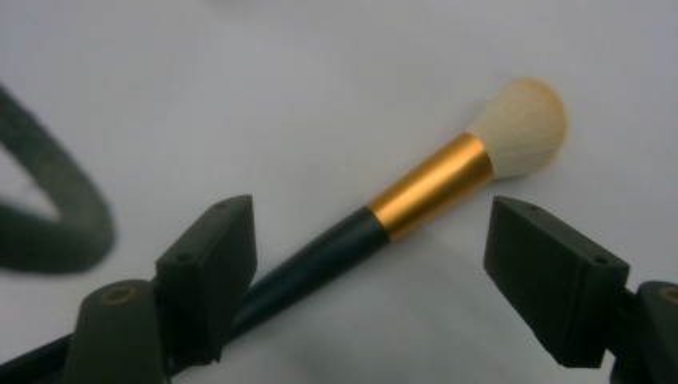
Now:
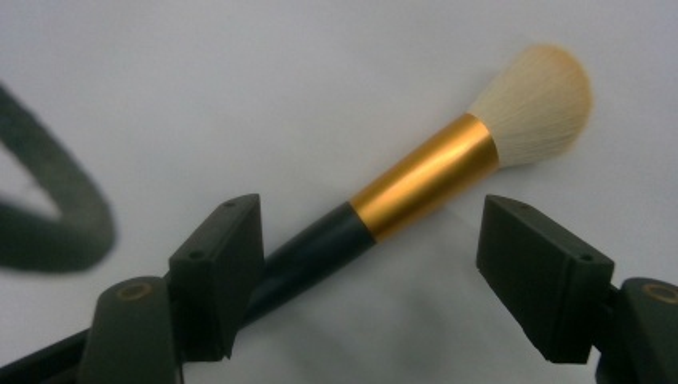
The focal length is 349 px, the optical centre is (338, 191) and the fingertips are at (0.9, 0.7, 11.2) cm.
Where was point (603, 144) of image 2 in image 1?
[581, 161]
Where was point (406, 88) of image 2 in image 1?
[412, 113]
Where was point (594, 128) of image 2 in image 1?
[570, 144]
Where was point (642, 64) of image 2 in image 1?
[607, 95]
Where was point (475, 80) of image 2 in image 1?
[471, 108]
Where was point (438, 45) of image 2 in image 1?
[438, 79]
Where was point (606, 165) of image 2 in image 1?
[585, 178]
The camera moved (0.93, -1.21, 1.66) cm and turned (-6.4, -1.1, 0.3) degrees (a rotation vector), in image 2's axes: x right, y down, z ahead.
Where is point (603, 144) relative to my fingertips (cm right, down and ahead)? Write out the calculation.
Same point in image 1: (581, 161)
Lens distortion: small
Without the rotation = (581, 161) rotated by (6.4, 1.1, -0.3) degrees = (595, 119)
Parallax in y = 119 − 144 = -25 px
Pixels from centre = 119 − 191 = -72 px
Depth = (focal length × move down − pixels from centre × move ahead) ÷ parallax = (349 × (-1.21) − (-72) × 1.66) ÷ (-25) = (-422.29 − (-119.52)) ÷ (-25) = -302.77 ÷ (-25) = 12.1 cm
Right of the camera = (x − centre x) × depth ÷ focal length = (603 − 338) × 12.1 ÷ 349 = 9.2 cm
Down from the camera = (y − centre y) × depth ÷ focal length = (144 − 191) × 12.1 ÷ 349 = -1.6 cm
From the fingertips = (right, down, depth) − fingertips = (9.2, -1.6, 12.1) − (0.9, 0.7, 11.2) = (8.3, -2.3, 0.9) cm
Is that point where the fingertips would close? no
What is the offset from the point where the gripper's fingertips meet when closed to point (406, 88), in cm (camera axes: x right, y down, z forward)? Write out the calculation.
Same point in image 1: (412, 113)
Lens distortion: small
Without the rotation = (412, 113) rotated by (6.4, 1.1, -0.3) degrees = (421, 70)
Parallax in y = 70 − 88 = -18 px
Pixels from centre = 70 − 191 = -121 px
Depth = (focal length × move down − pixels from centre × move ahead) ÷ parallax = (349 × (-1.21) − (-121) × 1.66) ÷ (-18) = (-422.29 − (-200.86)) ÷ (-18) = -221.43 ÷ (-18) = 12.3 cm
Right of the camera = (x − centre x) × depth ÷ focal length = (406 − 338) × 12.3 ÷ 349 = 2.4 cm
Down from the camera = (y − centre y) × depth ÷ focal length = (88 − 191) × 12.3 ÷ 349 = -3.6 cm
From the fingertips = (right, down, depth) − fingertips = (2.4, -3.6, 12.3) − (0.9, 0.7, 11.2) = (1.5, -4.3, 1.1) cm
Is that point where the fingertips would close? no
